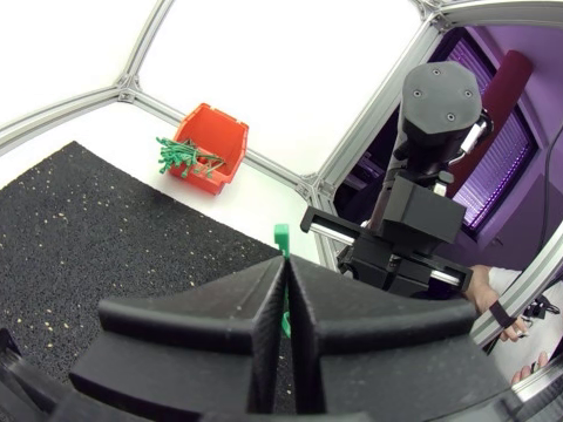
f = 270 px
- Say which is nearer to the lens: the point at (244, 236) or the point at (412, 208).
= point at (412, 208)
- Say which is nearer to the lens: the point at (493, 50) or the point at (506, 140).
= point at (493, 50)
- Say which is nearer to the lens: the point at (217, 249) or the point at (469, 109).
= point at (469, 109)
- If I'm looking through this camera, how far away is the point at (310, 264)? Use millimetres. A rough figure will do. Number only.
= 92
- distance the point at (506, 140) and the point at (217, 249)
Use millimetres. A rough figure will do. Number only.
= 3707
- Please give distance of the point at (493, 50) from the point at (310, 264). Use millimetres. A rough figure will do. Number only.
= 3157
